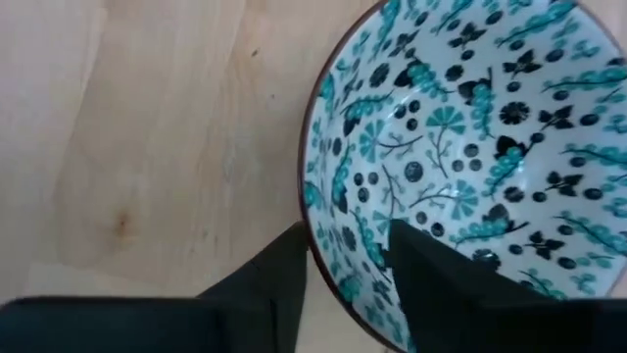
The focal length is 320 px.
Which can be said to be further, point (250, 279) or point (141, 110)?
point (141, 110)

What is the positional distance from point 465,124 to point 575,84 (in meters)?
0.036

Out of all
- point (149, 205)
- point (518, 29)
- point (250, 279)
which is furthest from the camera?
point (149, 205)

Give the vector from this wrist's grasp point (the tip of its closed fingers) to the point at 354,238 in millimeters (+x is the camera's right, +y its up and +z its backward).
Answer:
(3, -2, -2)

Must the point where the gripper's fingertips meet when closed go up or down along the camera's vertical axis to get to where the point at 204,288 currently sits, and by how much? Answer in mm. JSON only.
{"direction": "down", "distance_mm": 26}

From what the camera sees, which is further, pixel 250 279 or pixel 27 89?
pixel 27 89

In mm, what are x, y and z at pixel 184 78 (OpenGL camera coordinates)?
(-51, 39, -123)

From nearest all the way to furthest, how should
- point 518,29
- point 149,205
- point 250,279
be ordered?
1. point 250,279
2. point 518,29
3. point 149,205

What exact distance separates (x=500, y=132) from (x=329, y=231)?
0.269ft

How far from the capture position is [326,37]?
5.36 inches

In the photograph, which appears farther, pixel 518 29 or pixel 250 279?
pixel 518 29

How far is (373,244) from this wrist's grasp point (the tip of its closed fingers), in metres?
0.015

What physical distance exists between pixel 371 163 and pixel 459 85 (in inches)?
1.77

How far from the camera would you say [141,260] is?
12.1cm

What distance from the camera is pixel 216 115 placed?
12.6 cm

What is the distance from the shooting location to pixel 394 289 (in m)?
0.110

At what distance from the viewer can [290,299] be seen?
0.073m

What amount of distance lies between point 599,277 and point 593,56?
0.232ft

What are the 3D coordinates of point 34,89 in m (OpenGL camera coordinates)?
(-0.100, 0.032, -0.111)

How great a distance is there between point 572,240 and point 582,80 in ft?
0.180

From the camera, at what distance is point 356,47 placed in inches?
3.38

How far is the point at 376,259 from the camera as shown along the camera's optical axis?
11.5 centimetres

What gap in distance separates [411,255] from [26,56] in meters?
0.145

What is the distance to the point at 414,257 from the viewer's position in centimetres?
8.2

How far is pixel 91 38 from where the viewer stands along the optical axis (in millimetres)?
115

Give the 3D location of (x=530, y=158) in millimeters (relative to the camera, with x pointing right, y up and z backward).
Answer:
(83, 8, -122)

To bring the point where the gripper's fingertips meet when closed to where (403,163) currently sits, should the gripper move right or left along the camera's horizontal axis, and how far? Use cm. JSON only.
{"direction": "right", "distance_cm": 2.4}
